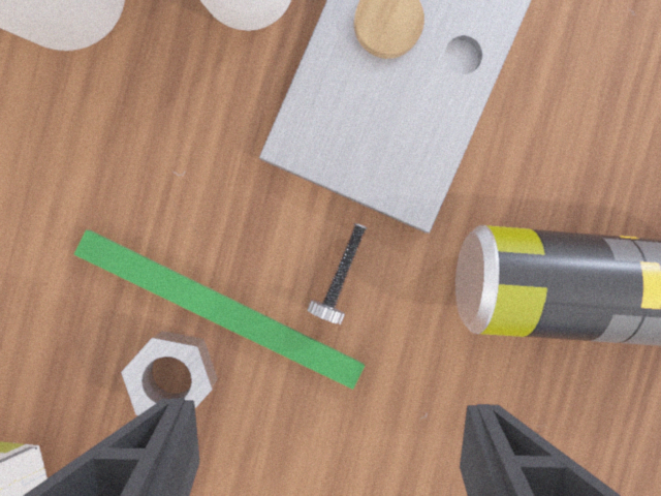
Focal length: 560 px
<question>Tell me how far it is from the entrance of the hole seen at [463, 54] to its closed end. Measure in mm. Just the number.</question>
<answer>7</answer>
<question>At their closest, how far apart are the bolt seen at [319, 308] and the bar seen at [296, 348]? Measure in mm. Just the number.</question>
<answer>14</answer>
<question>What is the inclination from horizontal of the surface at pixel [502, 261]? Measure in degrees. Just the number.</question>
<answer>22</answer>
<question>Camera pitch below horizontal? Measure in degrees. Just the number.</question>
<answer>86</answer>
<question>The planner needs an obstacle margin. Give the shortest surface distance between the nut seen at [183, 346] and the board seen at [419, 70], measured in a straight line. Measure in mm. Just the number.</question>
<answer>98</answer>
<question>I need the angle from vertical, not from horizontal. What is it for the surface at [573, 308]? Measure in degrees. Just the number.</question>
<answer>71</answer>
